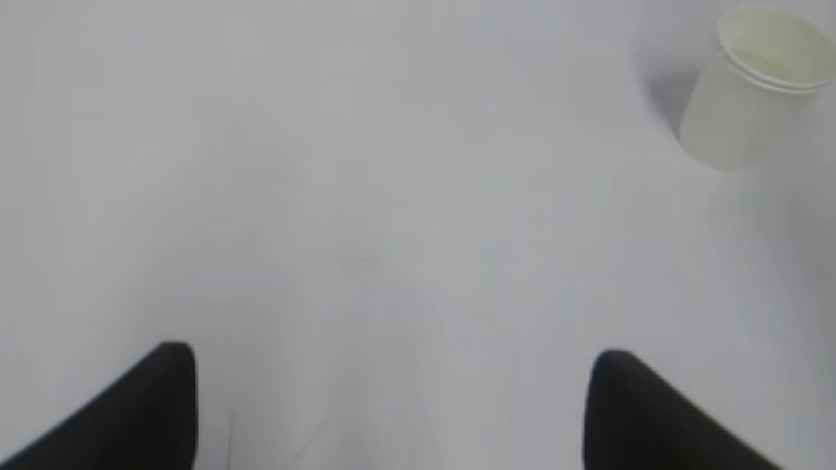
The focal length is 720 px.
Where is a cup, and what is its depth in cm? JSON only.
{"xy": [773, 59], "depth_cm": 42.2}
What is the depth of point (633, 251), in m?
0.41
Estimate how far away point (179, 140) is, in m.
0.45
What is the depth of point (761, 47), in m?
0.43
